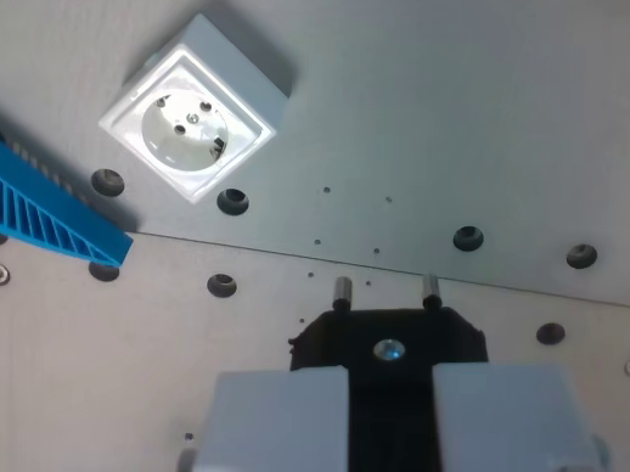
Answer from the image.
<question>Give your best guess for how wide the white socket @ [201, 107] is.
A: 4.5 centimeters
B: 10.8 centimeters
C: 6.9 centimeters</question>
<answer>C</answer>
